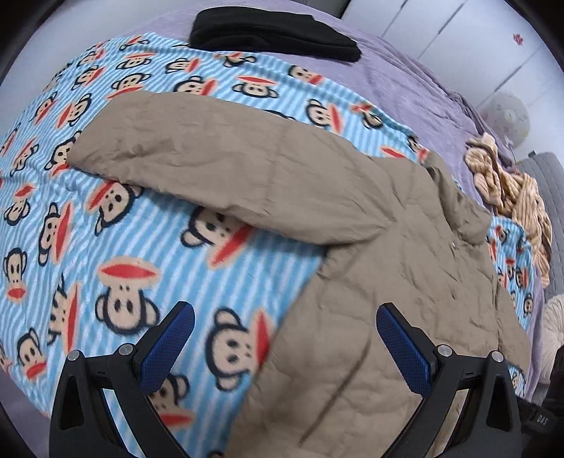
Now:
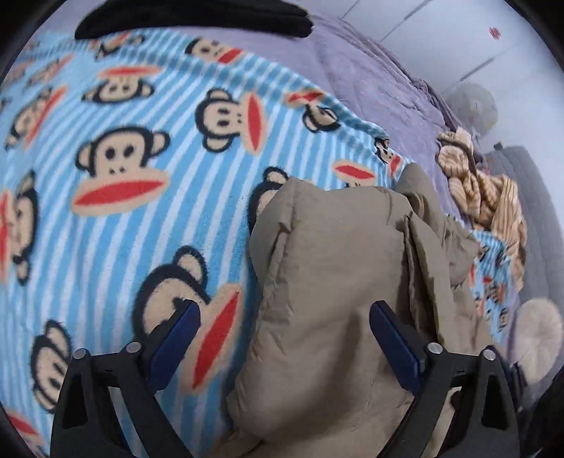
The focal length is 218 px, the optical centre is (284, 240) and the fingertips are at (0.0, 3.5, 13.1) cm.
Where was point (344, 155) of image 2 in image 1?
[386, 143]
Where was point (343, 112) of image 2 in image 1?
[385, 118]
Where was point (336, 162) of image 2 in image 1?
[382, 145]
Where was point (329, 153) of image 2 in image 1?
[377, 140]
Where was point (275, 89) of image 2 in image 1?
[344, 102]
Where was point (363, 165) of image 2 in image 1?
[398, 150]
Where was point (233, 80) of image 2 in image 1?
[321, 95]
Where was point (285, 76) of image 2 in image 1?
[349, 94]
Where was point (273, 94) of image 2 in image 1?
[343, 105]
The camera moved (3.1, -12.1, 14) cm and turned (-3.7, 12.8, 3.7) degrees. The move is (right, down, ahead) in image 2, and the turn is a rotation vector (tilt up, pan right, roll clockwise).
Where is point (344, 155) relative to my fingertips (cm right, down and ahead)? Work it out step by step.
In image 1: (386, 143)
Lens distortion: too large to triangulate
Depth by eye ≈ 23.3 cm
Right of the camera ≈ 7.0 cm
Down from the camera ≈ -9.9 cm
Offset = (right, down, depth) − fingertips = (7.0, -9.9, 23.3) − (0.0, 3.5, 13.1) = (7.0, -13.4, 10.2) cm
Between the fingers? no
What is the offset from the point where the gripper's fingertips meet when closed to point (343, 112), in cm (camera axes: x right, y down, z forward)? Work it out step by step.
In image 1: (385, 118)
Lens distortion: too large to triangulate
Depth by eye ≈ 24.3 cm
Right of the camera ≈ 7.7 cm
Down from the camera ≈ -16.8 cm
Offset = (right, down, depth) − fingertips = (7.7, -16.8, 24.3) − (0.0, 3.5, 13.1) = (7.7, -20.3, 11.2) cm
Between the fingers? no
